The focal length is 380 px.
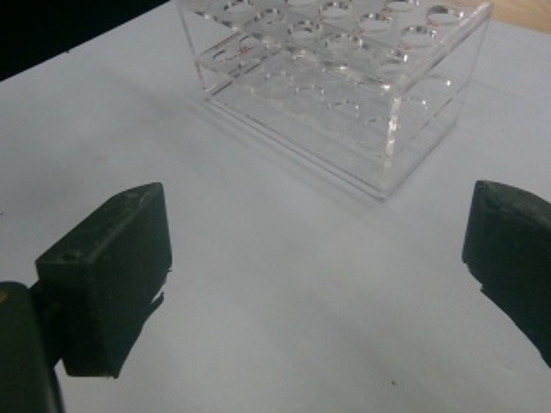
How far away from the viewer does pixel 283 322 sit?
16.6cm

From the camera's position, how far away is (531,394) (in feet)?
0.45

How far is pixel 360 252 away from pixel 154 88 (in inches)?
8.13

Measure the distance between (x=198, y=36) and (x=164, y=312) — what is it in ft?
0.83

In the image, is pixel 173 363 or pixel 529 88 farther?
pixel 529 88

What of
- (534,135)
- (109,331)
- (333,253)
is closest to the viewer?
(109,331)

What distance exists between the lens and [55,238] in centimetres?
21.0

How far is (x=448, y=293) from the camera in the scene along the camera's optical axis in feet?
0.54

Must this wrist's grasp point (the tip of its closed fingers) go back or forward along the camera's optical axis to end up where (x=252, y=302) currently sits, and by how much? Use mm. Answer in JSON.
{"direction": "forward", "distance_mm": 62}

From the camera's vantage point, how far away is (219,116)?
261mm

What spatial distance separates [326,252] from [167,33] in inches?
10.60

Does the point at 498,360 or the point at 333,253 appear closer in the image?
the point at 498,360

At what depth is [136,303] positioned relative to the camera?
3.18 inches

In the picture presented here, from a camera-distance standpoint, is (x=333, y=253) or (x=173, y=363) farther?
(x=333, y=253)

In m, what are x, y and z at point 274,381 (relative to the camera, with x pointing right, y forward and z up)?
(0.000, 0.151, -0.071)

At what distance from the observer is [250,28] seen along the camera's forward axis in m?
0.19

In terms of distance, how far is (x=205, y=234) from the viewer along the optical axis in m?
0.20

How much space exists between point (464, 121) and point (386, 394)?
0.563ft

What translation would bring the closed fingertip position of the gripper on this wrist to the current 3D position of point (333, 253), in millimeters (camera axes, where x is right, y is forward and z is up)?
(15, 72, -17)

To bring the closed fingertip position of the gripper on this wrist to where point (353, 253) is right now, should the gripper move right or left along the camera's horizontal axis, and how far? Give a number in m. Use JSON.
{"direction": "right", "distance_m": 0.025}

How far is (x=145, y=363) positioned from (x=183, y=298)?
3.2 centimetres

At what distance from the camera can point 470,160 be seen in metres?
0.21

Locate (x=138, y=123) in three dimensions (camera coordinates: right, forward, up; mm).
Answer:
(-96, 266, 59)

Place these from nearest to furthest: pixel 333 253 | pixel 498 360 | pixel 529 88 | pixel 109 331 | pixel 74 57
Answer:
pixel 109 331 < pixel 498 360 < pixel 333 253 < pixel 529 88 < pixel 74 57

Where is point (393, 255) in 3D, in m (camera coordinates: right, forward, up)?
(0.057, 0.180, -0.024)

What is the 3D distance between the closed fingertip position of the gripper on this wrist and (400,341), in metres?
0.08

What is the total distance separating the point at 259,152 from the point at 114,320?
17.3cm
